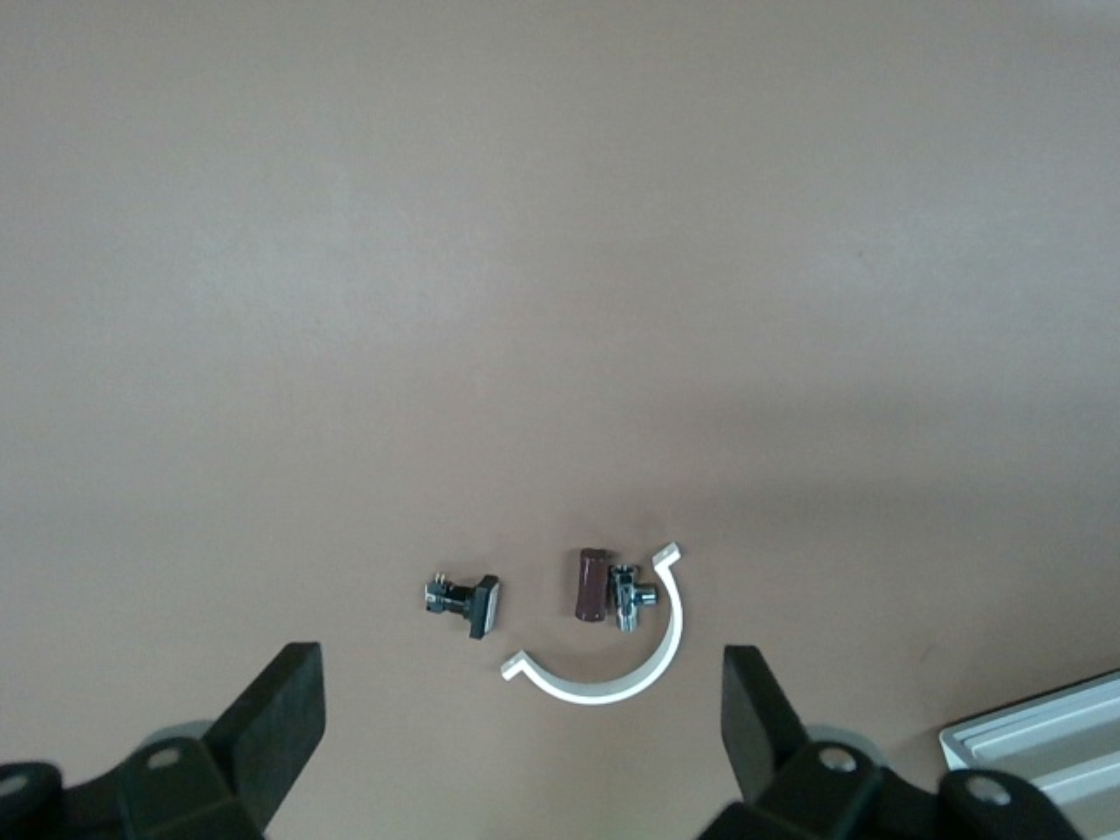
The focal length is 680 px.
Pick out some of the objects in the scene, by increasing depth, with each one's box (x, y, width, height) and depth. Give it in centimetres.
1. brown cylinder: [576, 548, 36, 75]; 60.3 cm
2. dark metal pipe fitting: [611, 565, 47, 69]; 61.3 cm
3. white curved handle: [500, 542, 182, 163]; 62.4 cm
4. white plastic tray: [940, 672, 180, 168]; 62.8 cm

